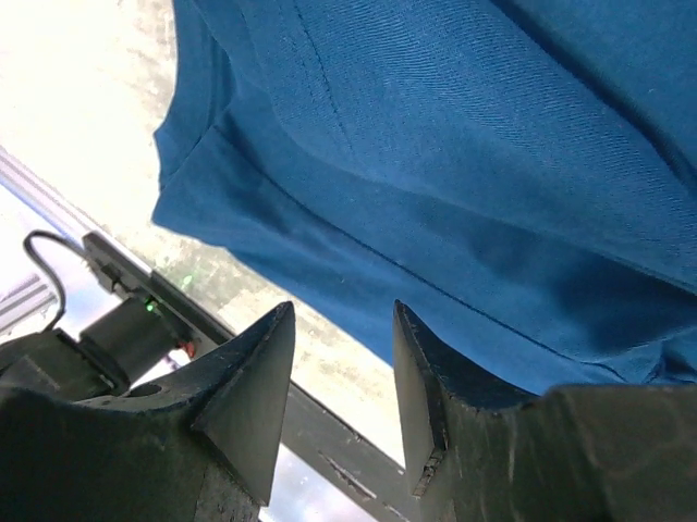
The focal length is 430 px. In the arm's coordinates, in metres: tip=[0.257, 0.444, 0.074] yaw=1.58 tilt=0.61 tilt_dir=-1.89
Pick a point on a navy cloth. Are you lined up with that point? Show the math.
Navy cloth: pixel (477, 162)
Where the gripper would land if it went straight down: (409, 241)
Error right in the picture ≈ 0.028 m
Error up in the picture ≈ 0.053 m
Picture right, in the arm's axes = (cos(yaw), sin(yaw)) = (cos(1.58), sin(1.58)) = (-0.009, 1.000)
Picture up, in the arm's axes = (-sin(yaw), cos(yaw)) = (-1.000, -0.009)
Move = error right * picture right + error up * picture up = 0.028 * (-0.009, 1.000) + 0.053 * (-1.000, -0.009) = (-0.053, 0.028) m
New position = tip + move = (0.257, 0.444) + (-0.053, 0.028) = (0.204, 0.472) m
Distance to move = sqrt((-0.053)^2 + 0.028^2) = 0.060 m
Lined up (within 0.02 m)? 0.060 >= 0.02, so no
